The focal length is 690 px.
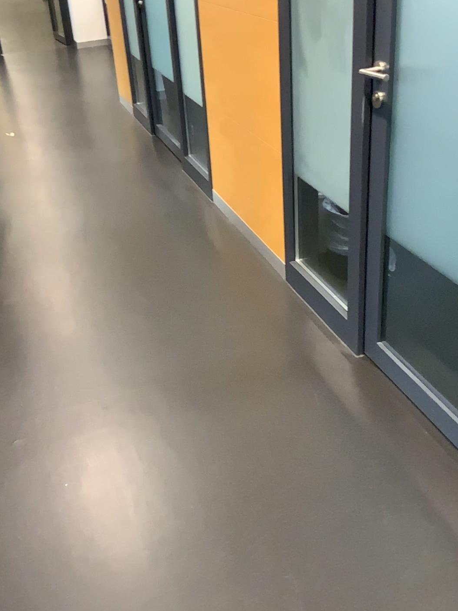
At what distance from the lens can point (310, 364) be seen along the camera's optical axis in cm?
250

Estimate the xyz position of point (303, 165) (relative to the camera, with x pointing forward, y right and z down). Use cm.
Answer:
(260, 28, -53)

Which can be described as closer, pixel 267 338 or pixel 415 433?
pixel 415 433

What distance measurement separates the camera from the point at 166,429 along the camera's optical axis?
88.1 inches

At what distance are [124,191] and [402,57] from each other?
8.25 ft

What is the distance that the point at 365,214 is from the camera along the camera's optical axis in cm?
223

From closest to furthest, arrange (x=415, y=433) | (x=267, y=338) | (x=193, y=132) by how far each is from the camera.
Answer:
(x=415, y=433)
(x=267, y=338)
(x=193, y=132)

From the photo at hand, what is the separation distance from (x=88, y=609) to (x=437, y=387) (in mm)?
1258

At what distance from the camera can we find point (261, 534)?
1847mm

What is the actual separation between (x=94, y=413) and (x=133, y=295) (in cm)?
80

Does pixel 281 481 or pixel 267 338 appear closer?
pixel 281 481

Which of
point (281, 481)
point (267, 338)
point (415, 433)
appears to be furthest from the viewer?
point (267, 338)

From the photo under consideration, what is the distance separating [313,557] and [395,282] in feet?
4.83

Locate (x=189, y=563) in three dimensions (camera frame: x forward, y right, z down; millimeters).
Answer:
(1780, -100, 648)

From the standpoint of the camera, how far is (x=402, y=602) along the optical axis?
165cm

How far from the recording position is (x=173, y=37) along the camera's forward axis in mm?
3995

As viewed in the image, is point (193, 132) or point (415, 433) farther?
point (193, 132)

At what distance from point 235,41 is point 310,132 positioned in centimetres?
78

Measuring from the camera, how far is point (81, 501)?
1984 millimetres

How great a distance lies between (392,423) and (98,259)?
1.74m

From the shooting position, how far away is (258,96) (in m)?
2.84

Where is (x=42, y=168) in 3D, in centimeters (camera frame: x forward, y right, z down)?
(459, -125, -92)

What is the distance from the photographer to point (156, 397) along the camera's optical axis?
2.39m
